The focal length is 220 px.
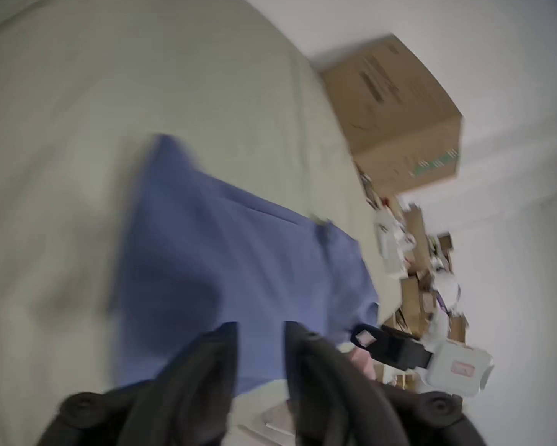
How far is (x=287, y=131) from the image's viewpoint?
333 millimetres

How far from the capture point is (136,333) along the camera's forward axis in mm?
95

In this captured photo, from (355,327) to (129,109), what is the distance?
1.146ft

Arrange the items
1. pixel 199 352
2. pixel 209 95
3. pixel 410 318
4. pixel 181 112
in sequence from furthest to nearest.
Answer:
pixel 410 318, pixel 209 95, pixel 181 112, pixel 199 352

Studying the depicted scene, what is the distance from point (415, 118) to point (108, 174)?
874mm

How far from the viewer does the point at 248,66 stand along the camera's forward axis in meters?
0.305

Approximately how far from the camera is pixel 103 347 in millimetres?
77

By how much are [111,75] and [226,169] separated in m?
0.137

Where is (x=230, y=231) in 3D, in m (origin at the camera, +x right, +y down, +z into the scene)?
(-0.038, 0.007, 0.169)

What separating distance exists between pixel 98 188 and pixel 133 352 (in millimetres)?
99

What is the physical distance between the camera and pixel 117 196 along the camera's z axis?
0.358 feet

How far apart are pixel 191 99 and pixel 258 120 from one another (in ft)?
0.356

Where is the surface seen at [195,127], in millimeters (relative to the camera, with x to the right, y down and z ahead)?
(-74, -88, 178)

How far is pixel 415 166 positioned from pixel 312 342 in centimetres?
101.2

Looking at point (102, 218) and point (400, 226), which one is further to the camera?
point (400, 226)

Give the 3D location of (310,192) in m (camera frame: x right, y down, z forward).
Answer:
(0.049, -0.046, 0.331)

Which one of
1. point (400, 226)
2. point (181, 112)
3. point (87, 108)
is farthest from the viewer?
point (400, 226)

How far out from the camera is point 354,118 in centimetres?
79.1

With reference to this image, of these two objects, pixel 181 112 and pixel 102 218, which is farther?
pixel 181 112

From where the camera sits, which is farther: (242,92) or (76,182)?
(242,92)

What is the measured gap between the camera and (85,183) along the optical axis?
0.093 m

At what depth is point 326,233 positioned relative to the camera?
29.9cm

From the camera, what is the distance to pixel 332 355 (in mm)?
72
